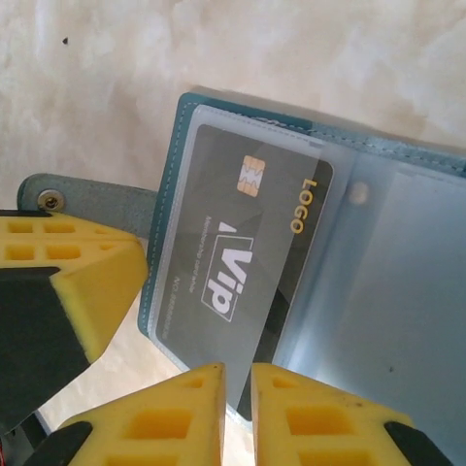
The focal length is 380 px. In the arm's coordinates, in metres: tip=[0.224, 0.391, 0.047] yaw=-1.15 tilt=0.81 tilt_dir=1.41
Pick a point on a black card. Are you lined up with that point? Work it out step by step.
Black card: pixel (254, 193)
Going straight down, the gripper lands at: (295, 354)
Gap right in the picture ≈ -0.014 m
Gap up in the picture ≈ 0.048 m
Picture right, in the arm's axes = (cos(yaw), sin(yaw)) = (cos(-1.15), sin(-1.15)) = (0.408, -0.913)
Picture up, in the arm's axes = (-sin(yaw), cos(yaw)) = (0.913, 0.408)
Move = gap right · picture right + gap up · picture up = -0.014 · (0.408, -0.913) + 0.048 · (0.913, 0.408) = (0.038, 0.032) m
New position = tip + move = (0.224, 0.391) + (0.038, 0.032) = (0.262, 0.423) m
Distance to move = √(0.038² + 0.032²) = 0.050 m
Lined up (within 0.02 m)? 0.050 ≥ 0.02, so no
